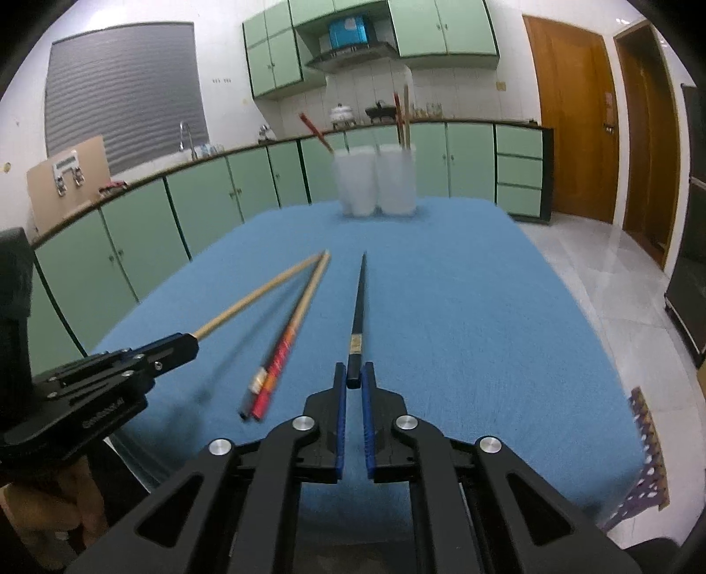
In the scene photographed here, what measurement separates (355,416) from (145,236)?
1.54 meters

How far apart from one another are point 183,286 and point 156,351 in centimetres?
26.3

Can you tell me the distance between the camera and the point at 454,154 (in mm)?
1714

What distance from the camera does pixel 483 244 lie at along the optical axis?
1.073 feet

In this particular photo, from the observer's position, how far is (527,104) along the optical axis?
1.54 meters

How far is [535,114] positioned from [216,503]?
9.248 feet

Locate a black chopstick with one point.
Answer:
(358,305)

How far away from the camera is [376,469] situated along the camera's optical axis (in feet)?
0.21

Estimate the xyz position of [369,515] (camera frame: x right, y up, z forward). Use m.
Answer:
(0.008, -0.106, 0.102)

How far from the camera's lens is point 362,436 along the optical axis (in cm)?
14.2

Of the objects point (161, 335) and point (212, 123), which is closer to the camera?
point (161, 335)

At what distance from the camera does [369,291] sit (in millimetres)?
269

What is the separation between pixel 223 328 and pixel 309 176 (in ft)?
7.88

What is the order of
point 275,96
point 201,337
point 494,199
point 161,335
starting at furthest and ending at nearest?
1. point 275,96
2. point 494,199
3. point 161,335
4. point 201,337

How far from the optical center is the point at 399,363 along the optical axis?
7.29 inches

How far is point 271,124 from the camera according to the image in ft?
7.99

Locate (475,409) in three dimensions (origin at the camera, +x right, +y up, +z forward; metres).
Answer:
(0.074, -0.066, 0.142)

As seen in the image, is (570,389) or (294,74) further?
(294,74)
